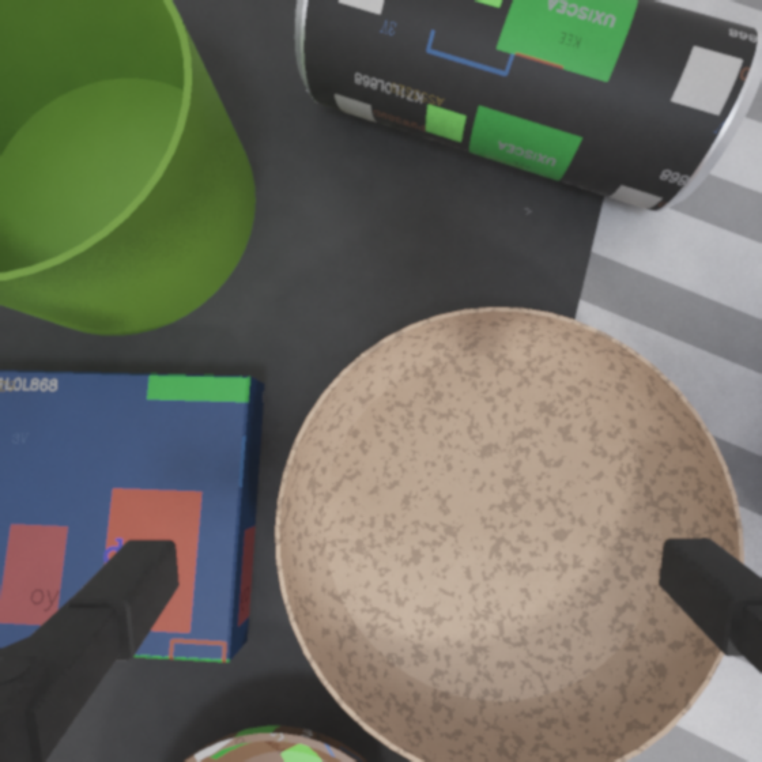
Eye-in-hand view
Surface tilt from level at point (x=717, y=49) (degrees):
2 deg
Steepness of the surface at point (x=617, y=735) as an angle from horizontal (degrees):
81 deg
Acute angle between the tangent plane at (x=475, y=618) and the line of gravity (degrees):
90 deg
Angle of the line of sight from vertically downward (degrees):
9 deg
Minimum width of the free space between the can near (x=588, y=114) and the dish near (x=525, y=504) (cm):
4.9cm
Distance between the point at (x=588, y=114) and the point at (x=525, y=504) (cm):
11.9cm
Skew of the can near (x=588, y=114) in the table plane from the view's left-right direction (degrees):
21 deg
